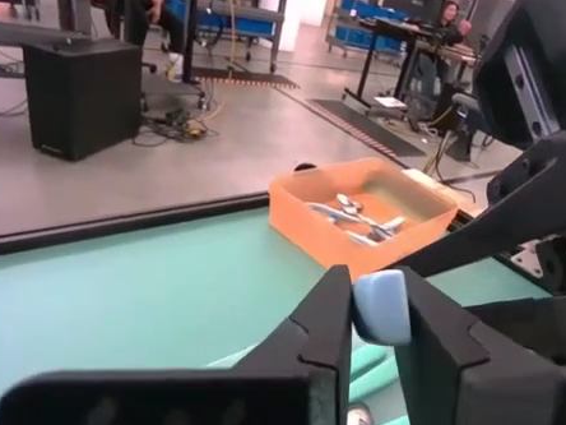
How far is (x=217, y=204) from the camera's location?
1.941 feet

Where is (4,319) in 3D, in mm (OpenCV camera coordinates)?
(-236, 92, 381)

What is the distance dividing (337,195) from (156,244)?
0.298m

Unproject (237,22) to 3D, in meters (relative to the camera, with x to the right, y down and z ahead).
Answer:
(-0.454, -1.957, 4.317)

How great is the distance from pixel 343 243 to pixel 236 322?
15.6 cm

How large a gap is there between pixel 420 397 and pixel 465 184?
3412mm

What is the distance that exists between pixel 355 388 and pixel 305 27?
5825mm

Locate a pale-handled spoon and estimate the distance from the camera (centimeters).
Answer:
[381,305], 8.4 centimeters

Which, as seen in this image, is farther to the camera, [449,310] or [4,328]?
[4,328]

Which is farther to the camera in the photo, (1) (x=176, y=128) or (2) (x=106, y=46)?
(1) (x=176, y=128)

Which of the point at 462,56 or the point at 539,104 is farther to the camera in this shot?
the point at 462,56

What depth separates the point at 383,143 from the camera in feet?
12.392

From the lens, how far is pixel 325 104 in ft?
14.715

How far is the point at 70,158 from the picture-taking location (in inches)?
92.57

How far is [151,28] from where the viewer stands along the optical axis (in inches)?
151.44

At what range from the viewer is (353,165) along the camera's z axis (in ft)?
2.334

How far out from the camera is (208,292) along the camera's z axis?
1.494ft

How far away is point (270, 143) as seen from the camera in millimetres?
3233
